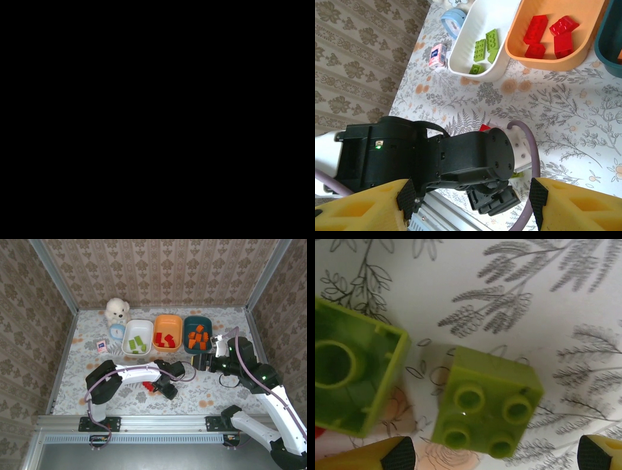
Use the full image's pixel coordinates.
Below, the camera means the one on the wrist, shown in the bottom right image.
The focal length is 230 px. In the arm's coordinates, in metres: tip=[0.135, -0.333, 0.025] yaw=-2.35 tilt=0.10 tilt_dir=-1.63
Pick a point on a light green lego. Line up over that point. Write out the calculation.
Light green lego: pixel (486, 403)
Where the gripper would land: (495, 446)
Error right in the picture ≈ -0.003 m
Error up in the picture ≈ 0.026 m
Picture right, in the arm's axes = (cos(yaw), sin(yaw)) = (cos(-2.35), sin(-2.35)) = (-0.703, -0.711)
Picture up, in the arm's axes = (-sin(yaw), cos(yaw)) = (0.711, -0.703)
Move = error right * picture right + error up * picture up = -0.003 * (-0.703, -0.711) + 0.026 * (0.711, -0.703) = (0.021, -0.016) m
New position = tip + move = (0.135, -0.333) + (0.021, -0.016) = (0.156, -0.349) m
Length of the move = sqrt(0.021^2 + (-0.016)^2) = 0.026 m
Lined up to begin with (within 0.02 m)? 0.026 >= 0.02, so no
